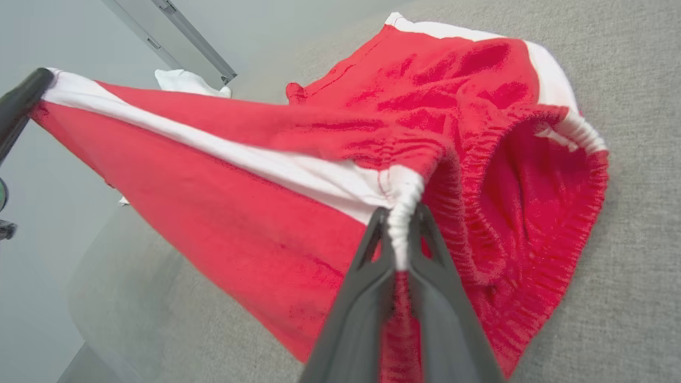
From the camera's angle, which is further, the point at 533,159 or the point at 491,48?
the point at 491,48

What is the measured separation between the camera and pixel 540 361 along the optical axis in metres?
0.130

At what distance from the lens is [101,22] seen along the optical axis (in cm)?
105.2

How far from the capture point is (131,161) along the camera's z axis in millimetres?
211

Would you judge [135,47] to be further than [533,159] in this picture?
Yes

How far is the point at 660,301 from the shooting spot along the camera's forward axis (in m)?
0.115

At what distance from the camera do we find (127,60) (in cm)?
109.9

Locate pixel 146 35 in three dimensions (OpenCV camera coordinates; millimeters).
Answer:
(-566, -458, 1118)

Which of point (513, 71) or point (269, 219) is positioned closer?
point (269, 219)

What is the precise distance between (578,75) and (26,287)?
1.309 meters

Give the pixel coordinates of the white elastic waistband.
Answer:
(399, 216)

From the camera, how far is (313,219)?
0.446 ft

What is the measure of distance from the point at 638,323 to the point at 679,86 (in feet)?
0.388

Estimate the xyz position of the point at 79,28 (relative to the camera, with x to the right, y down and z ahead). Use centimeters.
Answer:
(-69.2, -43.4, 102.5)

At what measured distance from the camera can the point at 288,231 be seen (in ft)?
0.469

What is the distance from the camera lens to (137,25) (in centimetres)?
109.8

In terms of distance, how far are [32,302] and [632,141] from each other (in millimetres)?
1326

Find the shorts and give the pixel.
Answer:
(330, 166)

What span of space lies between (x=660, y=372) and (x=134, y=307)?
39.9cm
